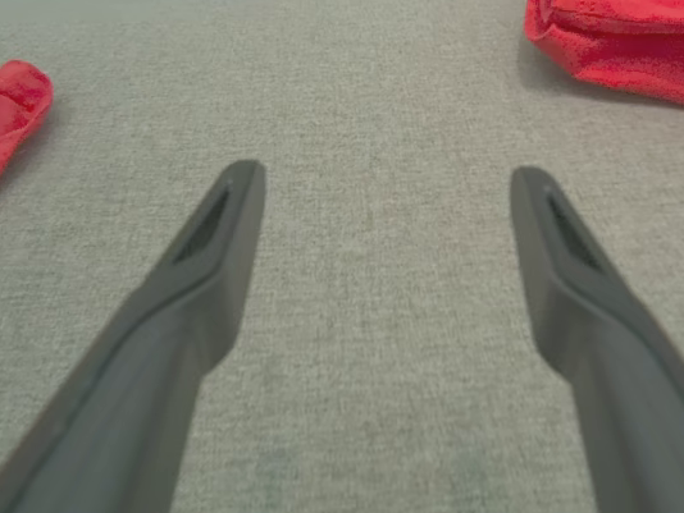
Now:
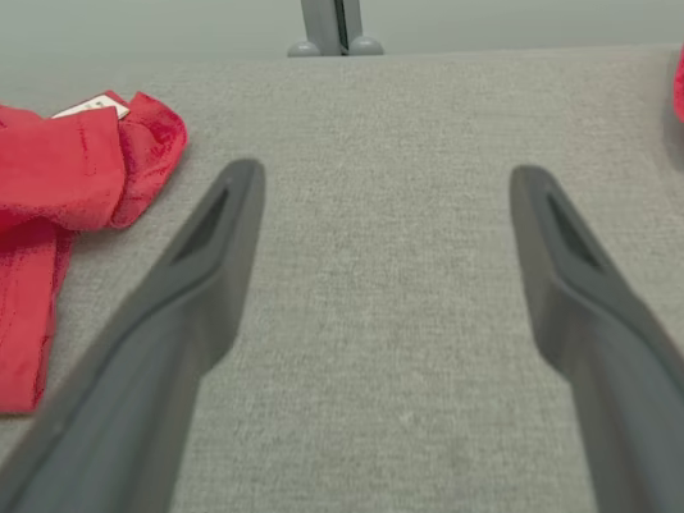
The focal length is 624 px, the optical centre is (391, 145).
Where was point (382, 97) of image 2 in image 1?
[240, 32]
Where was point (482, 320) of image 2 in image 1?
[313, 241]
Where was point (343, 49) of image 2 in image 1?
out of view
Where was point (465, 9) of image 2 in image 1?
out of view
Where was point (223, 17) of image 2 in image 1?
out of view
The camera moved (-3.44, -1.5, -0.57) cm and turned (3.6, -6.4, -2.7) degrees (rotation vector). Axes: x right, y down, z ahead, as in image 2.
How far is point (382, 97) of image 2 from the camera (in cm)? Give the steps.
In image 1: (240, 32)
Lens distortion: small
With the camera's turn undone = (240, 32) rotated by (-3.6, 6.4, 2.7) degrees = (318, 69)
Shift in x = 318 - 382 = -64 px
Pixels from centre = 318 - 391 = -73 px
Depth = (focal length * move right - pixels from centre * move ahead) / shift = (624 * (-3.44) - (-73) * (-0.57)) / (-64) = (-2146.56 - 41.61) / (-64) = -2188.17 / (-64) = 34.2 cm
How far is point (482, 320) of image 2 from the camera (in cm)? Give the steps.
In image 1: (313, 241)
Lens distortion: small
With the camera's turn undone = (313, 241) rotated by (-3.6, 6.4, 2.7) degrees = (377, 278)
Shift in x = 377 - 482 = -105 px
Pixels from centre = 377 - 391 = -14 px
Depth = (focal length * move right - pixels from centre * move ahead) / shift = (624 * (-3.44) - (-14) * (-0.57)) / (-105) = (-2146.56 - 7.98) / (-105) = -2154.54 / (-105) = 20.5 cm
